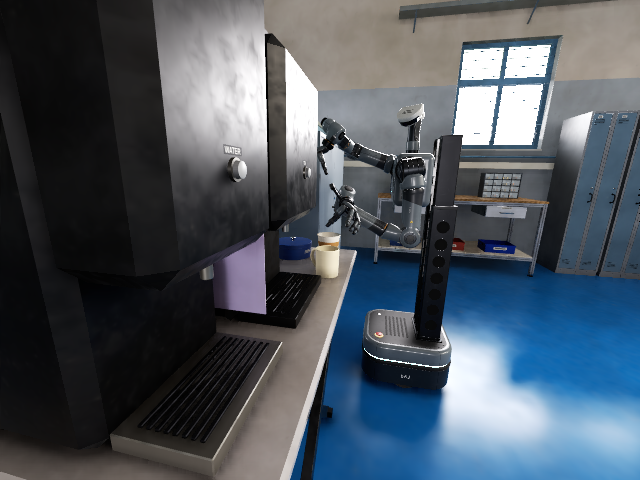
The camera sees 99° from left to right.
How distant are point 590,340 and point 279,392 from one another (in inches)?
98.90

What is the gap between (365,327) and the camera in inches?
62.14

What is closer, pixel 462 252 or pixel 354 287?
pixel 354 287

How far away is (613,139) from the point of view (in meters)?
2.891

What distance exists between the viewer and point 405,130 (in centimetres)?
379.1

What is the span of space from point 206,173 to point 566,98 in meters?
4.675

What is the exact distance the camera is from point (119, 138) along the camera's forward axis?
217mm

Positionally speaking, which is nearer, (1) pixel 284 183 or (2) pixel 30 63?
(2) pixel 30 63

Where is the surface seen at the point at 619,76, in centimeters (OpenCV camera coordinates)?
(349.5, -190.8, 319.4)

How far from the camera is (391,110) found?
377.2cm

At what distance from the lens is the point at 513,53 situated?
3464 mm

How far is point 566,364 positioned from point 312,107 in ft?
6.934

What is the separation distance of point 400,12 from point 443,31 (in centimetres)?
59.9

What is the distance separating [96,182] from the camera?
0.229 metres

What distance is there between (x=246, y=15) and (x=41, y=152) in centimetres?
28.1

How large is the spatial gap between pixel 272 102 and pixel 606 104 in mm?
4686

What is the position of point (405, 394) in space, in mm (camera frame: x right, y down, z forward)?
(442, 799, 1415)

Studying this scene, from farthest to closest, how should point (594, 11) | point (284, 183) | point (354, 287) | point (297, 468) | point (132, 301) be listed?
point (594, 11) > point (354, 287) > point (297, 468) > point (284, 183) > point (132, 301)

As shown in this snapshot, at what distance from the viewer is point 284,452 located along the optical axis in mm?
340

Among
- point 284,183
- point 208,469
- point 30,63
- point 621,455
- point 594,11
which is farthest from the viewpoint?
point 594,11

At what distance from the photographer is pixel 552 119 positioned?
3418 mm

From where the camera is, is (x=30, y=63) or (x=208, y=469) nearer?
(x=30, y=63)

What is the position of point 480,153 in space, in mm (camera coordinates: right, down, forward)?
(2148, -1158, 3664)
